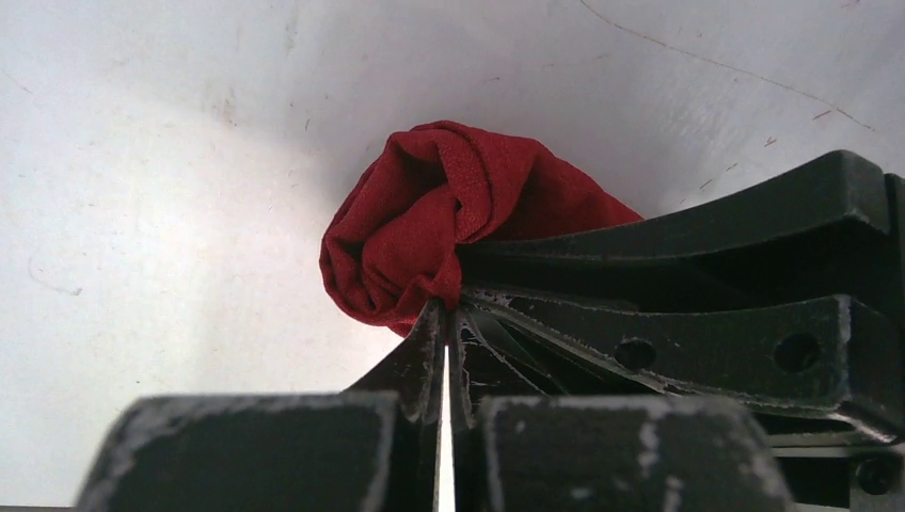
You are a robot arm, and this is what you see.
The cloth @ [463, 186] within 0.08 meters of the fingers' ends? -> Yes
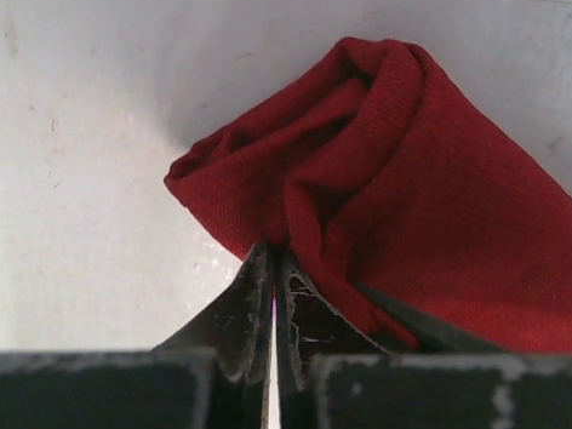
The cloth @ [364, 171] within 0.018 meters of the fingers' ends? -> No
